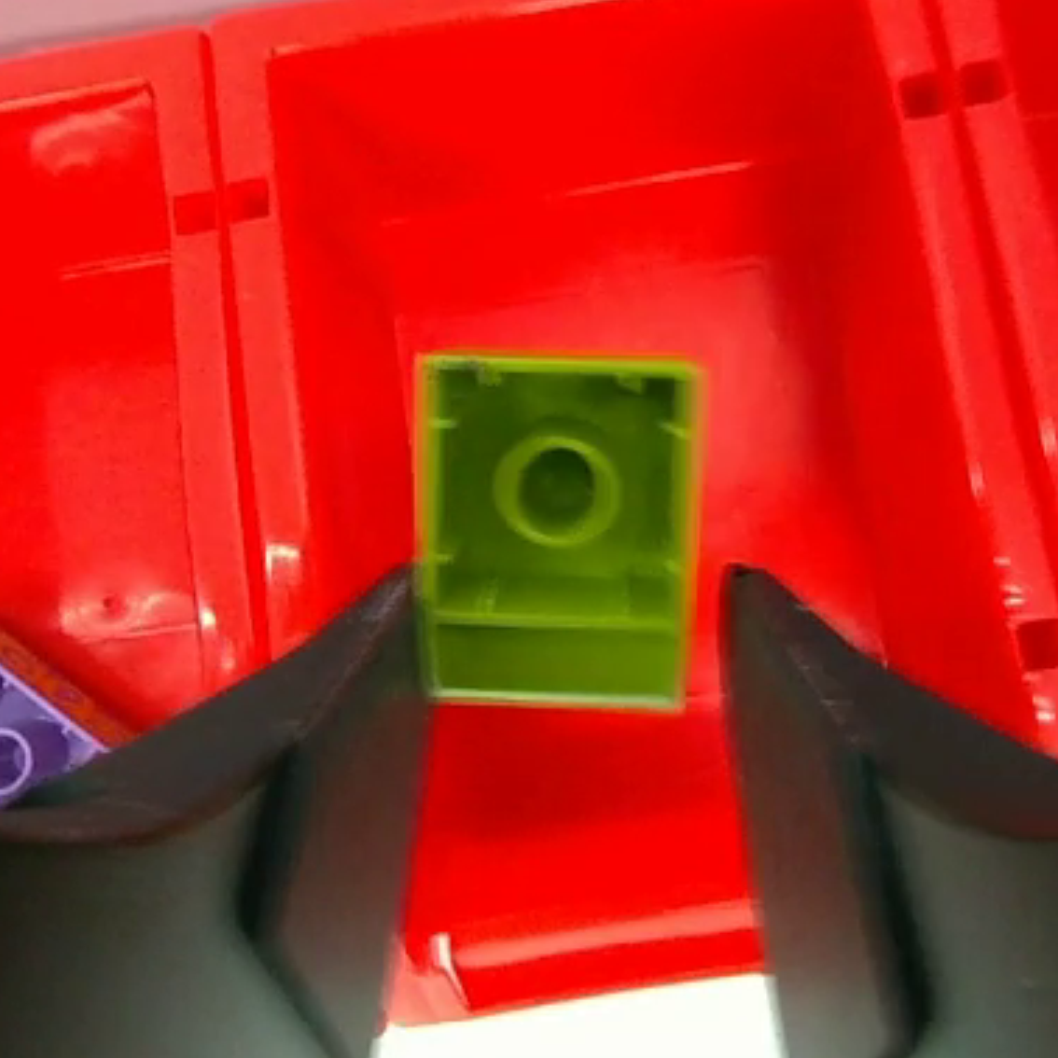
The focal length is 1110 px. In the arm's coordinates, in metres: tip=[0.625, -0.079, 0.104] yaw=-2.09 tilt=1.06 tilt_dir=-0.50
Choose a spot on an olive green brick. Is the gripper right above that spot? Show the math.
Olive green brick: pixel (561, 527)
Going straight down, the gripper lands at: (575, 589)
Error right in the picture ~ -0.002 m
Error up in the picture ~ 0.007 m
Picture right, in the arm's axes = (cos(yaw), sin(yaw)) = (cos(-2.09), sin(-2.09)) = (-0.496, -0.868)
Picture up, in the arm's axes = (-sin(yaw), cos(yaw)) = (0.868, -0.496)
Move = error right * picture right + error up * picture up = -0.002 * (-0.496, -0.868) + 0.007 * (0.868, -0.496) = (0.007, -0.002) m
Goal = tip + move = (0.625, -0.079) + (0.007, -0.002) = (0.632, -0.081) m
Distance to move = sqrt(0.007**2 + (-0.002)**2) = 0.007 m
Lined up (within 0.02 m)? 0.007 < 0.02, so yes
